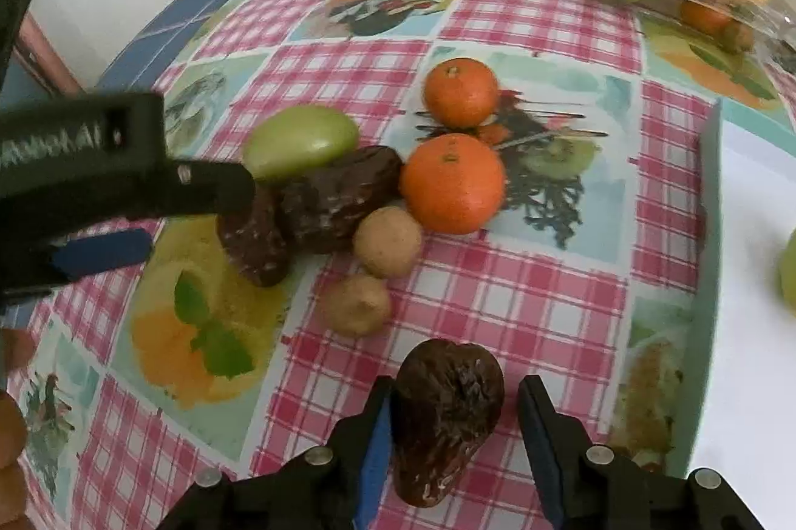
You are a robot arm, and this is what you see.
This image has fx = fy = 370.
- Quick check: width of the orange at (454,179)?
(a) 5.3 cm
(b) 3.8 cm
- b
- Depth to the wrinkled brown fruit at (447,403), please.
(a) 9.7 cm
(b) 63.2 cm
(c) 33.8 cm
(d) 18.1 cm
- a
